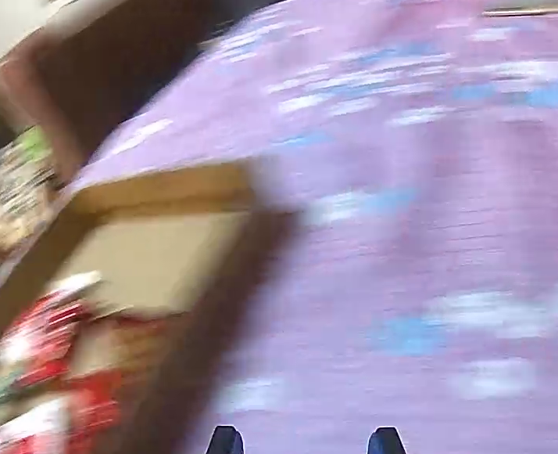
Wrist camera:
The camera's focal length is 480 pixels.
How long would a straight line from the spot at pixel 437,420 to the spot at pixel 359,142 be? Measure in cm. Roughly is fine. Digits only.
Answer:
20
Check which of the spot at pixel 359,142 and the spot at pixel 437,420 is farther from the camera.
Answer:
spot at pixel 359,142
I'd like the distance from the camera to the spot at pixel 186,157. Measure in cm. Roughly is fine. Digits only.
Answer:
42
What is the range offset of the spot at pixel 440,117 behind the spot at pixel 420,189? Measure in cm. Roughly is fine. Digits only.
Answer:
4
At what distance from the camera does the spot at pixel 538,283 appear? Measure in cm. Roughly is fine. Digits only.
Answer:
19
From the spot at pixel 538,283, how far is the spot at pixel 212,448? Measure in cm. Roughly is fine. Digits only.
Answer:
16
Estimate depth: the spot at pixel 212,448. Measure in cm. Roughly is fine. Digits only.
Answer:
10
